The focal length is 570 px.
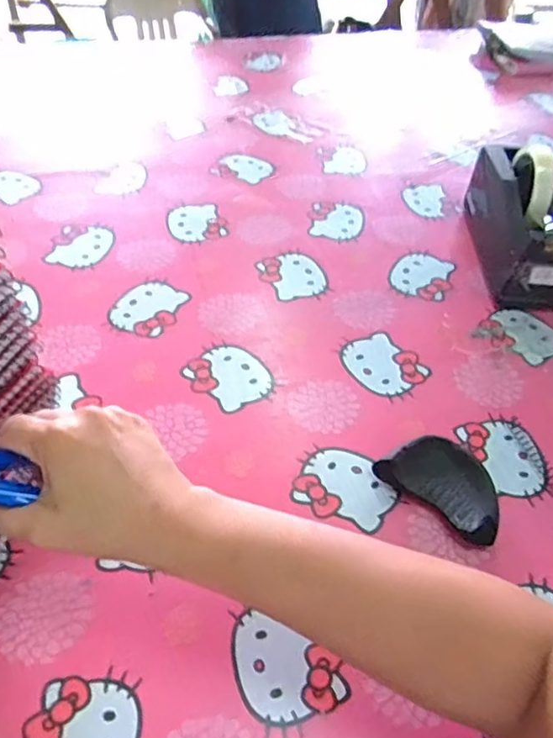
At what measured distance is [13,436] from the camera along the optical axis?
297 millimetres

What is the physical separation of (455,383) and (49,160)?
63.2 cm

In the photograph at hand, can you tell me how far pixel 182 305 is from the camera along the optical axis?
2.060 ft

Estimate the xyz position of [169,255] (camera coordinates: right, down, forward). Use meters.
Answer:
(-0.127, -0.135, 0.680)

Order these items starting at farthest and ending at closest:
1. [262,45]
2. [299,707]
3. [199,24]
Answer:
[199,24], [262,45], [299,707]

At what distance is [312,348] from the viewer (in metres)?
0.592

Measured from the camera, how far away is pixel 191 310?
62.3 centimetres

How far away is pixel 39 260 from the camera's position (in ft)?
2.171

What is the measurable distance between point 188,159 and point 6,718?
27.48 inches

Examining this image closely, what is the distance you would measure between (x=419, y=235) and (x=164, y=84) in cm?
55.9

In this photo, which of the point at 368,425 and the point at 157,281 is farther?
the point at 157,281

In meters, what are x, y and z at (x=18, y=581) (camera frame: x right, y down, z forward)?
(-0.194, 0.159, 0.432)

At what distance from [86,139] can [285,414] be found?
0.566 m

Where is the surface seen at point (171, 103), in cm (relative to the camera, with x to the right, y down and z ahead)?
(-17.1, -43.4, 93.2)

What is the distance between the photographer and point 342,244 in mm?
708

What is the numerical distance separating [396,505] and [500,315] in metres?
0.278

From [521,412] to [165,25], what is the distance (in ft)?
7.722

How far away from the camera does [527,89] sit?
3.440ft

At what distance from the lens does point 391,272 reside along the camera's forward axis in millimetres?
681

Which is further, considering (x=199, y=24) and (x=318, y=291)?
(x=199, y=24)

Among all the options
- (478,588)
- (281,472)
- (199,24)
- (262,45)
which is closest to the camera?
(478,588)

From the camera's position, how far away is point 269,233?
28.33 inches
